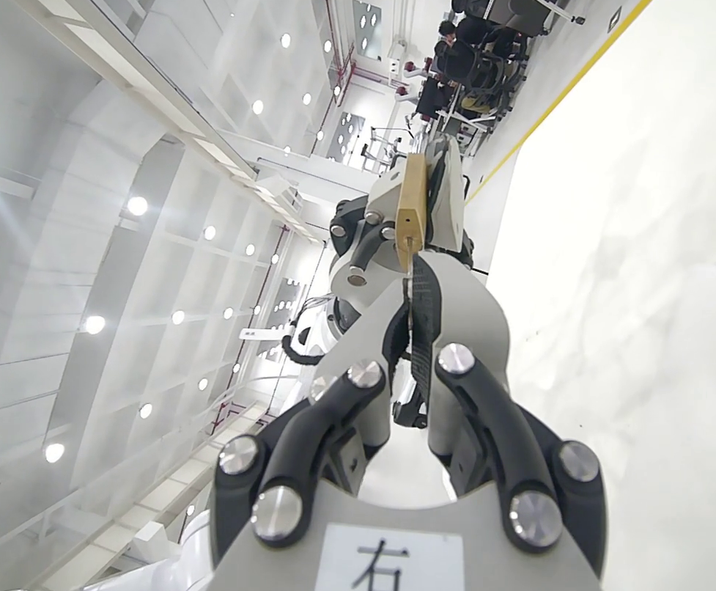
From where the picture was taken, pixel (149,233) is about 3.909 m away.
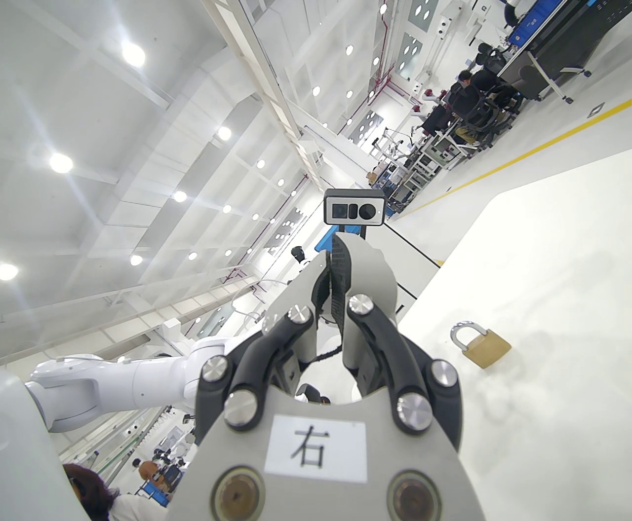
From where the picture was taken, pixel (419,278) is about 2.161 m away.
